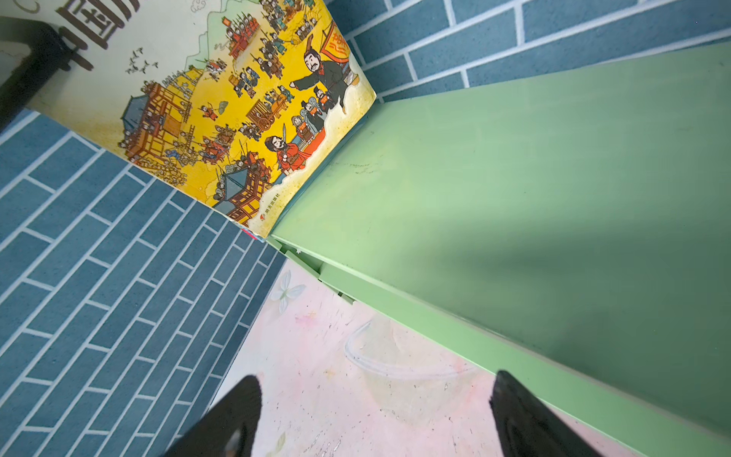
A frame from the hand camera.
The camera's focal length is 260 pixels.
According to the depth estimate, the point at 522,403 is 3.0 inches from the camera.
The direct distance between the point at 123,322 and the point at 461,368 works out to 24.9 inches.
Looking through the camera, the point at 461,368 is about 15.0 inches away.
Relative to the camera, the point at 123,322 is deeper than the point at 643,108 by 13.8 inches.
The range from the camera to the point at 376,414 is 15.9 inches.
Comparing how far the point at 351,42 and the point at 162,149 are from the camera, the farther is the point at 351,42.
